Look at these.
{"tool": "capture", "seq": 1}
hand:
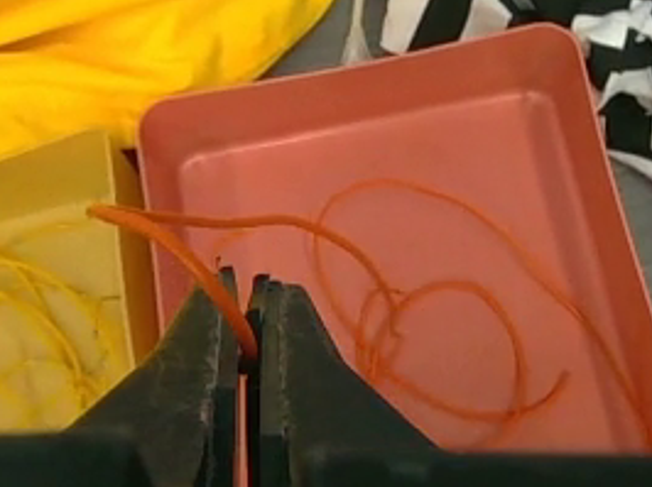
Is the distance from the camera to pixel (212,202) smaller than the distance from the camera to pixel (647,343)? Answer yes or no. no
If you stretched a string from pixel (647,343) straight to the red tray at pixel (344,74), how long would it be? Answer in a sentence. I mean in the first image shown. The actual distance between pixel (647,343) and the red tray at pixel (344,74) is close to 15.6 centimeters.
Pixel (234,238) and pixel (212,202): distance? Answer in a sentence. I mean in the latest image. The direct distance between pixel (234,238) and pixel (212,202) works out to 2.1 centimeters.
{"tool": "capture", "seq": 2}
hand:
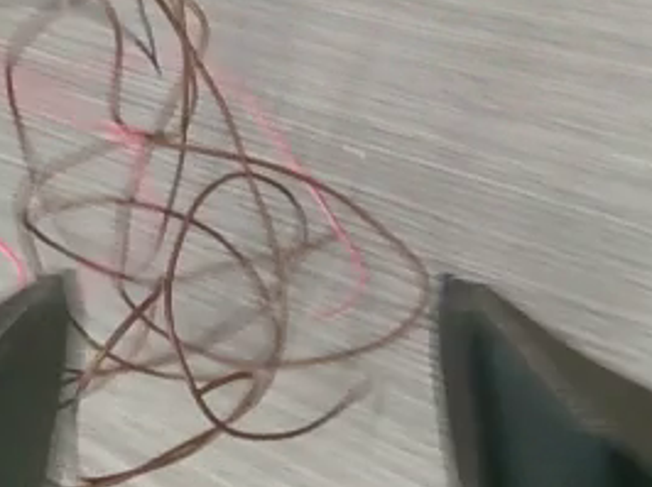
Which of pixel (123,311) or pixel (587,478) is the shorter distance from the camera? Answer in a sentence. Pixel (123,311) and pixel (587,478) differ in depth, and the closer of them is pixel (587,478).
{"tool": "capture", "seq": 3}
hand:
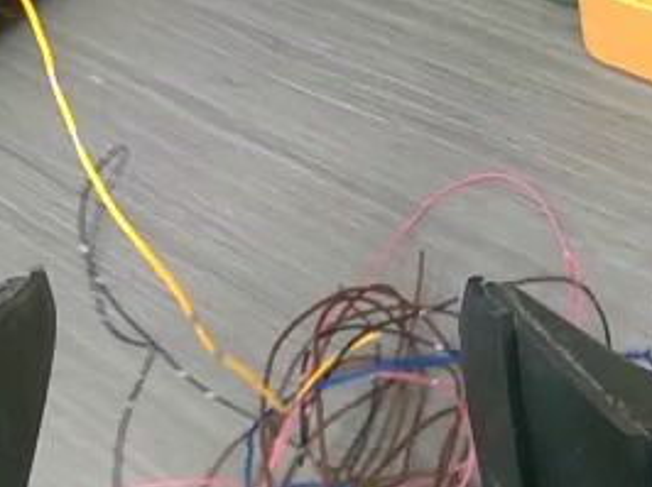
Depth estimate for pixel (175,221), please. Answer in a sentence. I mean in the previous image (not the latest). The distance between the lens and pixel (175,221) is 37.9 centimeters.
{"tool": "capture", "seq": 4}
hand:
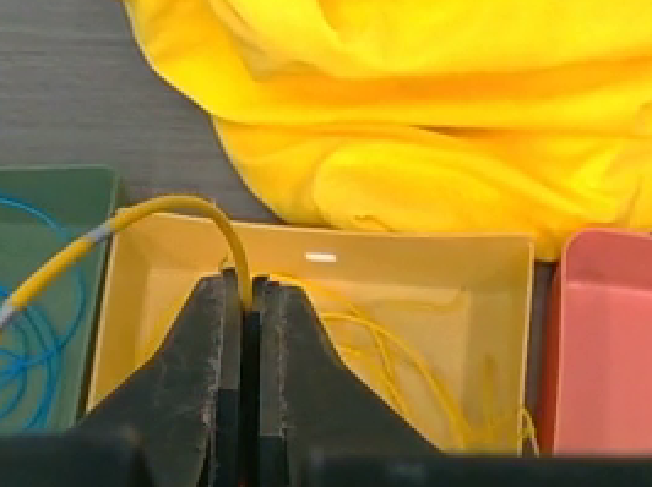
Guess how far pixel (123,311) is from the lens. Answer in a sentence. The distance between the lens and pixel (123,311) is 44.0 centimeters.
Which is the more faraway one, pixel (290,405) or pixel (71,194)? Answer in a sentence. Between pixel (290,405) and pixel (71,194), the greater distance from the camera belongs to pixel (71,194).
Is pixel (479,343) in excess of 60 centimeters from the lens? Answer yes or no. no
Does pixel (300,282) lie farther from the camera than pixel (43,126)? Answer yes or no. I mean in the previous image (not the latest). no
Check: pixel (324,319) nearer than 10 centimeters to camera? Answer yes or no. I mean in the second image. no
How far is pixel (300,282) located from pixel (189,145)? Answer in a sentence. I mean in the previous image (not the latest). Going straight from pixel (300,282) to pixel (189,145) covers 9.3 centimeters.
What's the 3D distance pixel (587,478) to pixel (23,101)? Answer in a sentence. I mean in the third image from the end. The segment joining pixel (587,478) and pixel (23,101) has a length of 38.4 centimeters.
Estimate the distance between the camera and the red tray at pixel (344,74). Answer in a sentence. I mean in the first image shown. In camera coordinates, the red tray at pixel (344,74) has a depth of 39.1 centimeters.
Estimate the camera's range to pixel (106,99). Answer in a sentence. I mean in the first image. The picture puts pixel (106,99) at a depth of 40.8 centimeters.
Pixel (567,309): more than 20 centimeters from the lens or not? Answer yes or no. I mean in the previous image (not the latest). yes
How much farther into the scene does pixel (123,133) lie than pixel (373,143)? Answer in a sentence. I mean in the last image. Along the optical axis, pixel (123,133) is offset behind pixel (373,143) by 8.7 centimeters.
